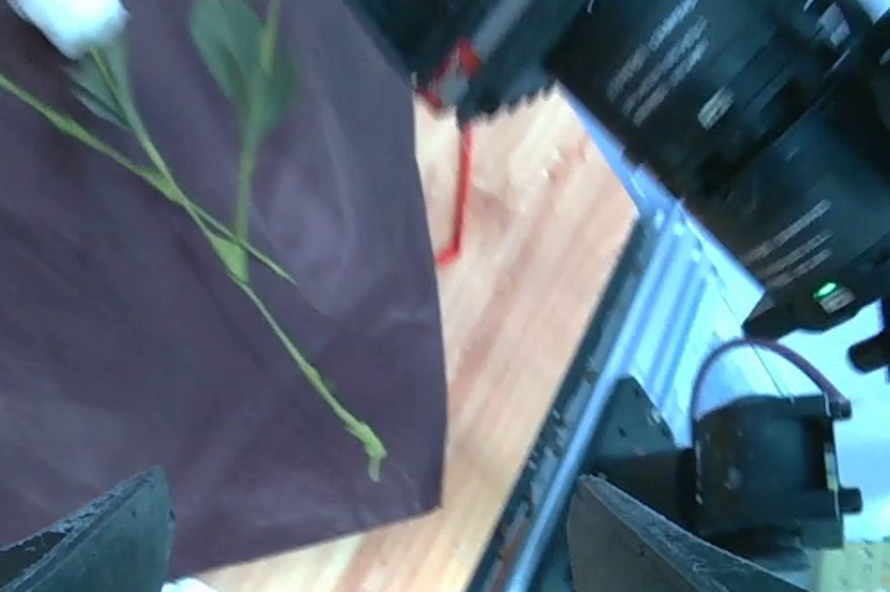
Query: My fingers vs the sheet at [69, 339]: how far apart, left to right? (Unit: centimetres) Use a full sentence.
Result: The horizontal offset in the image from the tool tip to the sheet at [69, 339] is 11.1cm left.
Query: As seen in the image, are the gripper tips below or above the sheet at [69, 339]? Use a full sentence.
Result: The gripper tips appear below the sheet at [69, 339] in the image.
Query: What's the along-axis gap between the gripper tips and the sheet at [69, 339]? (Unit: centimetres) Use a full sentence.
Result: Projected onto the approach axis, the distance from the fingertips to the sheet at [69, 339] comes to 11.4cm.
